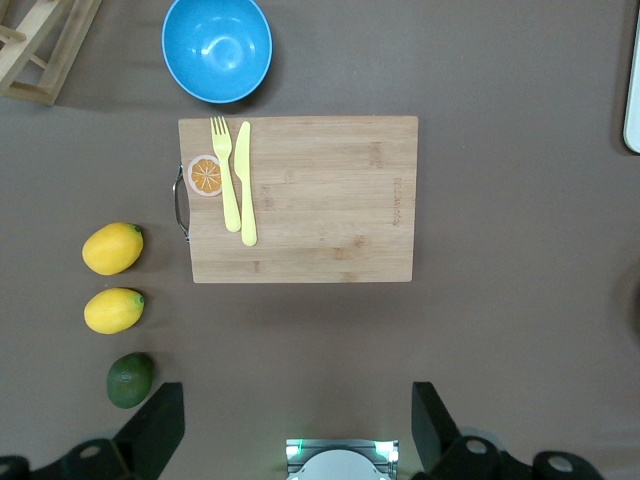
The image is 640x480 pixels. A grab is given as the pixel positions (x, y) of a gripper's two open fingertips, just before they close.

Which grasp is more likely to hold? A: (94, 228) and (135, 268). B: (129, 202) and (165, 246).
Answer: A

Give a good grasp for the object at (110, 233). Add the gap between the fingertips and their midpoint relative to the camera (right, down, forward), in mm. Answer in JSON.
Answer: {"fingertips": [[101, 219], [132, 273]], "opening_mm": 86, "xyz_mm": [-295, 4, 551]}

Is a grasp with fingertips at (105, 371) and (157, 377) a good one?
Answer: Yes

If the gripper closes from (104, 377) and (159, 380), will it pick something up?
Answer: Yes

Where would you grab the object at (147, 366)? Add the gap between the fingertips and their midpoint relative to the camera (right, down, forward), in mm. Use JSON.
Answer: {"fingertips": [[107, 361], [153, 394]], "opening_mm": 88, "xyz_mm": [-300, 209, 600]}

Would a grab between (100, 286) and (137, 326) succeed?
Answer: Yes

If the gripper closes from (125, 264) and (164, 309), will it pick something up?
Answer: No

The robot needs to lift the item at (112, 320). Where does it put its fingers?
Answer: [[97, 286], [137, 330]]

